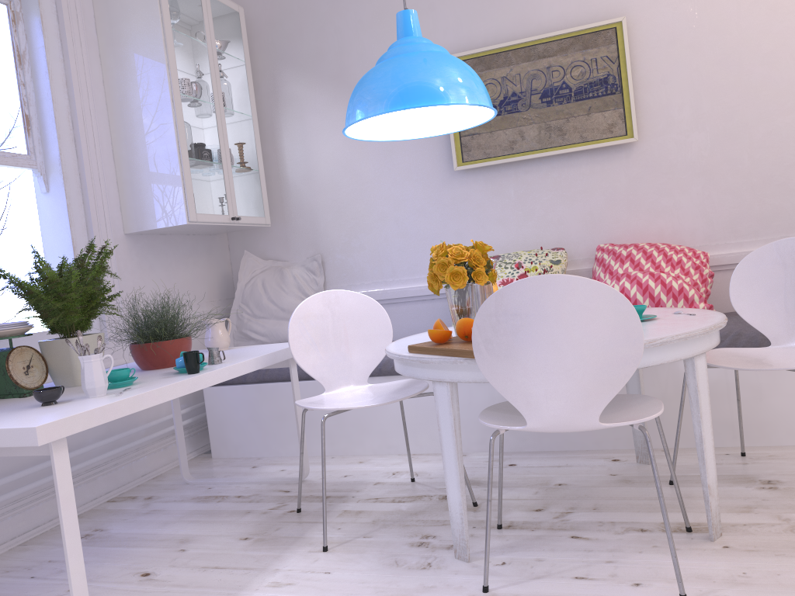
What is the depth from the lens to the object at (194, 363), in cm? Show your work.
Edge pixels: (193, 350), (193, 374)
Real size across the line of sight ≈ 8.2 cm
Size in pixels = 374 - 350 = 24 px
Focal length ≈ 690 px
Depth = focal length · real size / size in pixels = 690 · 8.2 / 24 = 235.7 cm
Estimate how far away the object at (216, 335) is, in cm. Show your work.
Edge pixels: (221, 318), (221, 349)
Real size across the line of sight ≈ 14.3 cm
Size in pixels = 349 - 318 = 31 px
Depth = focal length · real size / size in pixels = 690 · 14.3 / 31 = 318.3 cm
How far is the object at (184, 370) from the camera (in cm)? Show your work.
Edge pixels: (174, 369), (207, 364)
Real size across the line of sight ≈ 12.0 cm
Size in pixels = √((207 - 174)² + (369 - 364)²) = 33 px
Depth = focal length · real size / size in pixels = 690 · 12.0 / 33 = 250.9 cm
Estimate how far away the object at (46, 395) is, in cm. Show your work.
Edge pixels: (32, 394), (64, 389)
Real size across the line of sight ≈ 9.5 cm
Size in pixels = √((64 - 32)² + (394 - 389)²) = 32 px
Depth = focal length · real size / size in pixels = 690 · 9.5 / 32 = 204.8 cm
